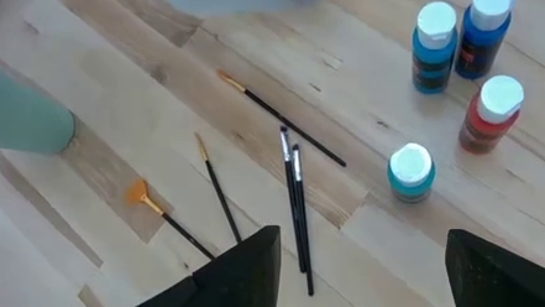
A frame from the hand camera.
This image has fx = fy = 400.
Moving 6.9 cm along the pointing direction, do the gripper's fingertips undershoot the red paint bottle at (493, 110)? (Y/N)
Y
jaws right of the red paint bottle? (Y/N)
N
